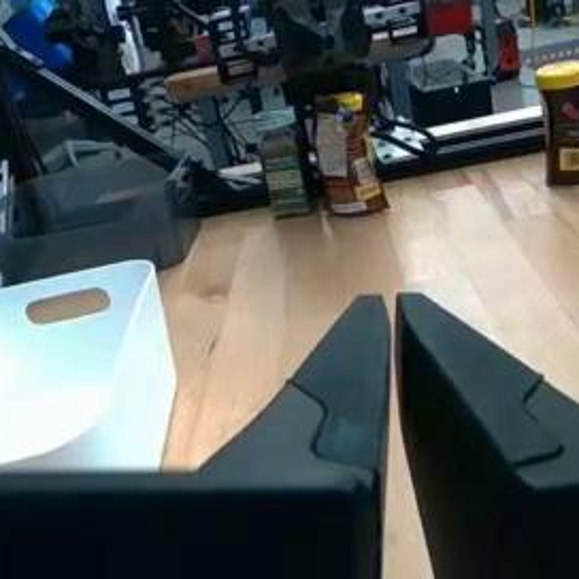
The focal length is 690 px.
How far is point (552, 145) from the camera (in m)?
0.613
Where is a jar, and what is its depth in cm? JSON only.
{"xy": [560, 77], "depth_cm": 60.4}
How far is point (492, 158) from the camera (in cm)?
70.4
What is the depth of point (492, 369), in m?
0.077
